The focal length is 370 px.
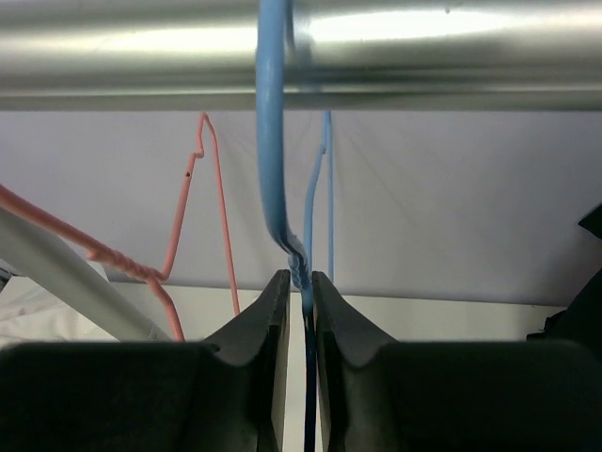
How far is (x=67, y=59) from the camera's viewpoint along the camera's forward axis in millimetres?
64

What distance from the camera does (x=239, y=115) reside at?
337mm

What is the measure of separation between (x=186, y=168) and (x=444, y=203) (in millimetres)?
286

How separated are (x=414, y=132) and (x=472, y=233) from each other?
0.576 feet

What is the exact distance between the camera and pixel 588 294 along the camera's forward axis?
14.57 inches

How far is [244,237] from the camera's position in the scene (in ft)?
1.68

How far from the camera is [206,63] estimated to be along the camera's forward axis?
0.06 meters

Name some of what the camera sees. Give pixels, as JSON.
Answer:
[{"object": "bare blue hanger", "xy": [270, 142]}]

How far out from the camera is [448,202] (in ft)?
1.31

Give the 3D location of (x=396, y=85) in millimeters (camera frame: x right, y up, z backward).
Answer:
(14, 23, -57)

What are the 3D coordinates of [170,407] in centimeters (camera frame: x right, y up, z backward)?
(-1.1, -1.5, -3.1)

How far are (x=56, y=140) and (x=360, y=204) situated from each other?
342mm

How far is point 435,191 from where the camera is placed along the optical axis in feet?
1.27

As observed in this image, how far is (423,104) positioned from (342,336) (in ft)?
0.16

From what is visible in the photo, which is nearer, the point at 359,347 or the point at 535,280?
the point at 359,347

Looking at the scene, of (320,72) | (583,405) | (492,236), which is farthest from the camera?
(492,236)

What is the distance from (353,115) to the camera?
321 millimetres

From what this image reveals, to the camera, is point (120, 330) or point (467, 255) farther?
point (467, 255)
